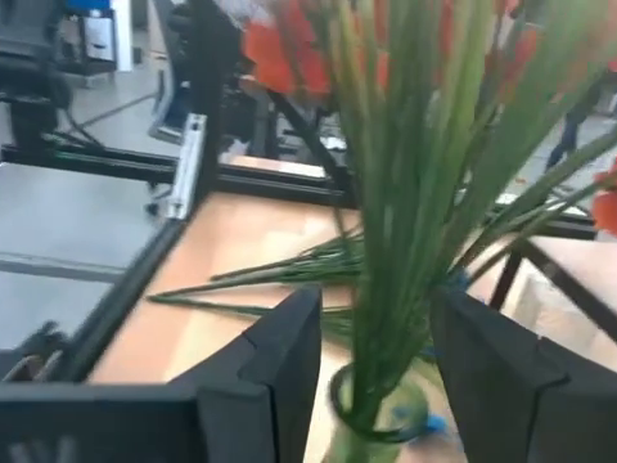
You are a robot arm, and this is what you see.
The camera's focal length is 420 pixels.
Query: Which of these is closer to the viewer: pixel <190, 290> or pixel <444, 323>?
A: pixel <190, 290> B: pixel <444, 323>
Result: B
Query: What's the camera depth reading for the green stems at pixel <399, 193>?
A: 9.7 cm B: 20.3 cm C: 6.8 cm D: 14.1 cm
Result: A
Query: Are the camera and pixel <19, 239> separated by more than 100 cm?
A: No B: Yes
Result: B
